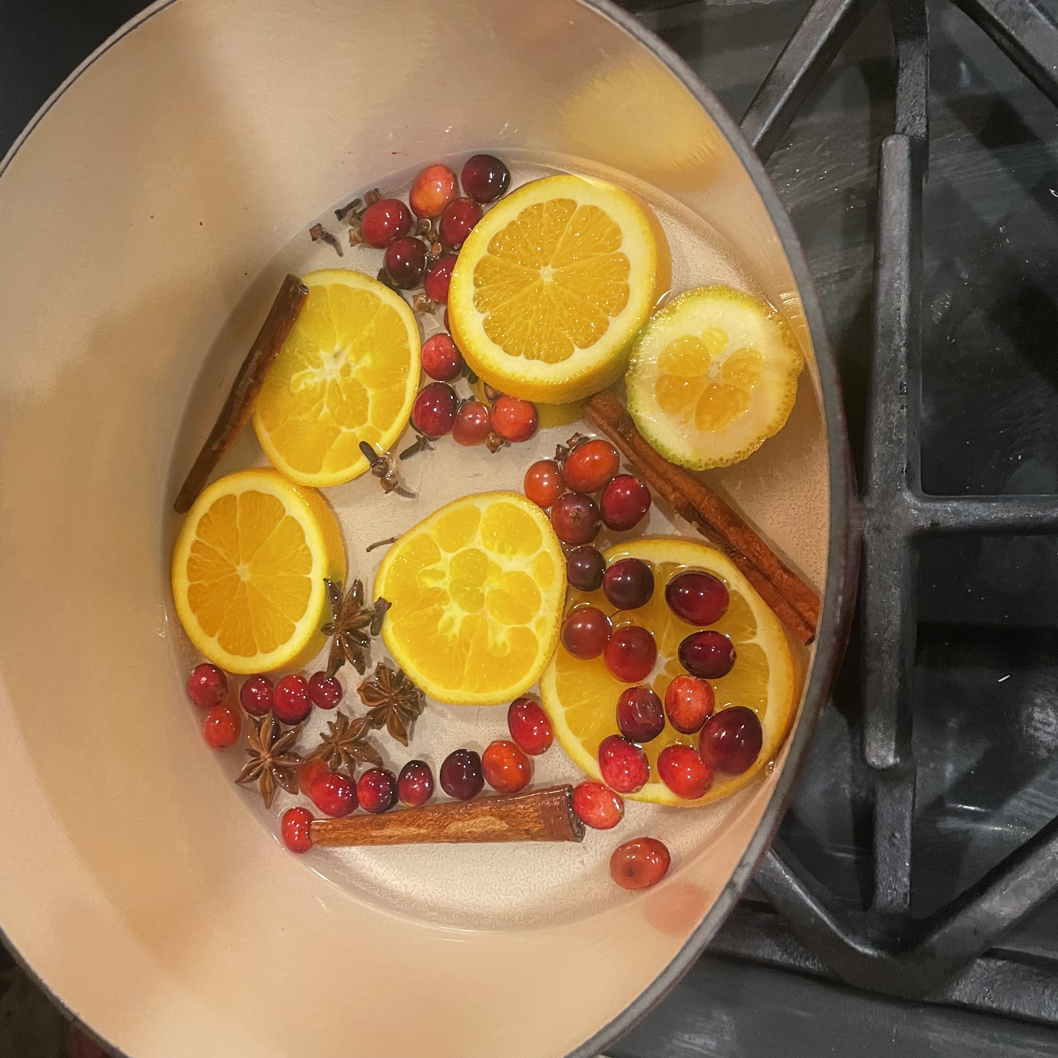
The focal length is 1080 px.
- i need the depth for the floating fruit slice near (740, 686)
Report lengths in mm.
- 290 millimetres
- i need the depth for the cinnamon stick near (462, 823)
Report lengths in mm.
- 315 millimetres
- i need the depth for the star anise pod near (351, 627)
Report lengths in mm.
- 331 millimetres
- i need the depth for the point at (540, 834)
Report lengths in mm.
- 308 millimetres
